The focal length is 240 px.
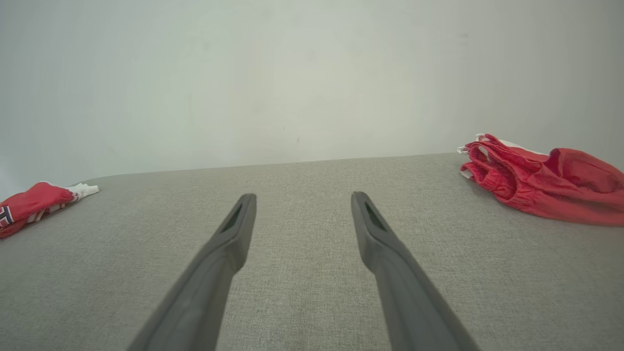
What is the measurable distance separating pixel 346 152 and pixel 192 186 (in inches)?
14.55

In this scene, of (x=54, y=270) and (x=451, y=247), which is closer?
(x=451, y=247)

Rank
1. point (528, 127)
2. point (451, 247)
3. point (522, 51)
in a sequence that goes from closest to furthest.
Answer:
point (451, 247) → point (522, 51) → point (528, 127)

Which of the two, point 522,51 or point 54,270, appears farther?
point 522,51

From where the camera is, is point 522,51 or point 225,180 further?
point 522,51

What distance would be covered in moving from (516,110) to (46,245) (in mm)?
889

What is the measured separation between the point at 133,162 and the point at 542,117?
1084mm

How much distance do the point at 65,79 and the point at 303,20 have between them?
0.677m

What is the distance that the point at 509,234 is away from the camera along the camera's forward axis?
0.241 meters

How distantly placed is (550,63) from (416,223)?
0.524 metres

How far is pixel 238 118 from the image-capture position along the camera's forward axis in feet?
2.012

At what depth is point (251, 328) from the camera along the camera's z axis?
188mm

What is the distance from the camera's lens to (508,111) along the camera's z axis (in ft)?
1.733

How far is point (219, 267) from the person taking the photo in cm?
7.2

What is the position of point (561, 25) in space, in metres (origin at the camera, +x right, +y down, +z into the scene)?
(0.503, -0.298, 0.447)

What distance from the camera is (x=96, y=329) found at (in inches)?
7.90

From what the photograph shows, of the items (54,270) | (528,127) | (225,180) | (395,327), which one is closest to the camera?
(395,327)

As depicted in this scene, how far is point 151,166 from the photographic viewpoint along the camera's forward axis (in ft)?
2.335

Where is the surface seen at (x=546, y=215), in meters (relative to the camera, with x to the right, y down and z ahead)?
(0.261, 0.046, 0.255)

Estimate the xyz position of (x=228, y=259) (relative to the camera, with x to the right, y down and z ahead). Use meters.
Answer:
(-0.026, 0.028, 0.077)

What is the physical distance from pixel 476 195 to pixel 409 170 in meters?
0.104

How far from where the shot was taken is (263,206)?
0.324 meters

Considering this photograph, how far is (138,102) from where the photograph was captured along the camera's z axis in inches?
24.74
